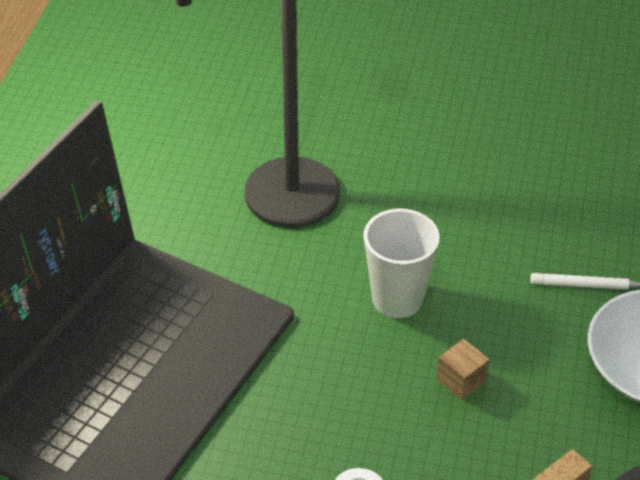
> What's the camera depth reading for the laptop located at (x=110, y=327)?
4.9ft
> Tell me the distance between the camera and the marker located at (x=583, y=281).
5.0ft
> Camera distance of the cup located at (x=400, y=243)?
5.0ft
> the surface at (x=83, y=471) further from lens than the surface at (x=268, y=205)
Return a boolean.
false
